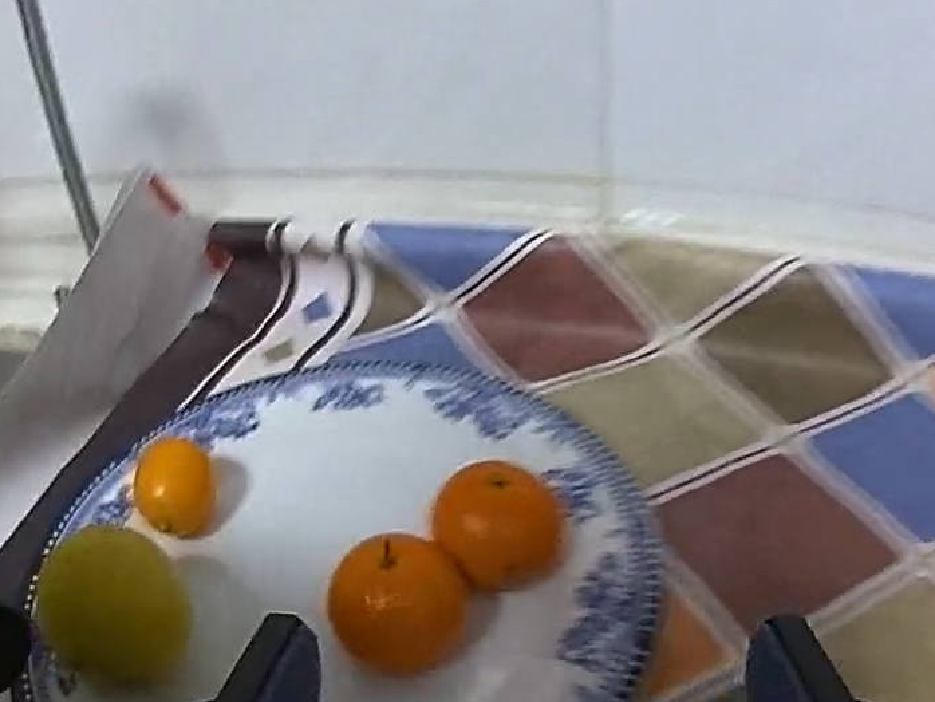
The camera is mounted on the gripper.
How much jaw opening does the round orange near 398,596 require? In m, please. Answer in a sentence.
I'd estimate 0.040 m.

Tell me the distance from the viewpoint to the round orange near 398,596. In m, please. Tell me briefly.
Around 0.220 m.

